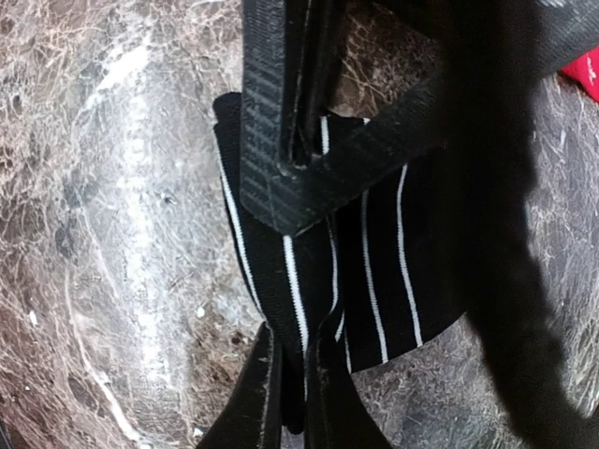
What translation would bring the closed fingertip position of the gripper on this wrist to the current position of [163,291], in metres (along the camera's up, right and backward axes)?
(0.010, -0.039, -0.009)

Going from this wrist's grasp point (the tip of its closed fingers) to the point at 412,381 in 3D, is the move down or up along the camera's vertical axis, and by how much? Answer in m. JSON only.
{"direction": "down", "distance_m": 0.027}

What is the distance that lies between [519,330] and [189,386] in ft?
0.433

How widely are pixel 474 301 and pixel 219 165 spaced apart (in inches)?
3.97

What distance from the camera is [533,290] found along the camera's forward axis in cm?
10.7

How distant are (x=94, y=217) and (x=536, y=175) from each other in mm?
162

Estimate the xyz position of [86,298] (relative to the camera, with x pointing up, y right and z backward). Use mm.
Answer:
(-24, -65, -87)

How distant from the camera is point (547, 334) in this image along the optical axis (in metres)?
0.111

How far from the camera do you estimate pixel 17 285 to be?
8.3 cm

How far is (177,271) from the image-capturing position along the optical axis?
9.0cm

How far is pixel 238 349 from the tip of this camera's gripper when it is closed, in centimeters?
2.3

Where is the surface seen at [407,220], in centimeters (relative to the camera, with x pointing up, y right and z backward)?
(0.2, 3.6, -9.4)

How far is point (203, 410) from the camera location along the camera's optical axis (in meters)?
0.094

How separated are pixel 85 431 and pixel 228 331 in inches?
3.05

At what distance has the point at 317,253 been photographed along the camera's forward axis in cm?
7.3

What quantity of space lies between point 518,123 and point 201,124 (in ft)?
0.386

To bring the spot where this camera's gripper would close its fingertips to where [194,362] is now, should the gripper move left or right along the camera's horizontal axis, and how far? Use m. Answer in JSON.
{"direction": "left", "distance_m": 0.032}

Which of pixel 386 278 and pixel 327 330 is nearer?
pixel 327 330

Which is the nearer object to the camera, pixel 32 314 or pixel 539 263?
pixel 32 314

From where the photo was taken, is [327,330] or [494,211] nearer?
[327,330]

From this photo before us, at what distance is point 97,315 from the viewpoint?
88 millimetres

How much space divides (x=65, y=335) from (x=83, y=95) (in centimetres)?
8.0

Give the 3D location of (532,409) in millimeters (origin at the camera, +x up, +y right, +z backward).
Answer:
(-95, 125, -114)

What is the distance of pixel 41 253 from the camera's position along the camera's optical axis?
84 mm

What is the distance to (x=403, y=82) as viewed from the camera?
0.094 m
